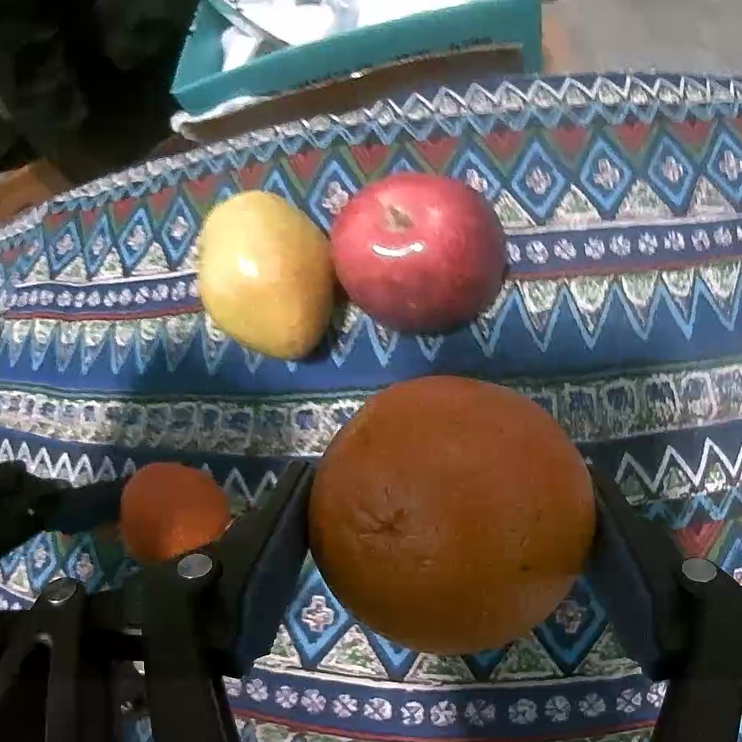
Query: For an arm entering from the left edge of the camera's view, which of the bigger orange at (450, 514) or the yellow fruit at (265, 271) is first in line?
Result: the yellow fruit
Query: To help a person at the camera spot the smaller orange fruit at (173, 510), should I tell them it's right or left of the red apple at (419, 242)?
Result: left
Query: Suppose the picture is reflected across a vertical line. Would the yellow fruit at (265, 271) then sit to the right or left of the red apple?
Result: right
Query: Suppose someone insists the smaller orange fruit at (173, 510) is not closer to the camera than the bigger orange at (450, 514). Are they wrong or right?
Result: right
Query: Would a depth camera at this viewpoint give the red apple a greater depth reading than the bigger orange at (450, 514)?
Result: yes
Query: Counting objects from the left edge of the photo, would the smaller orange fruit at (173, 510) be counted before the bigger orange at (450, 514)?
Result: yes
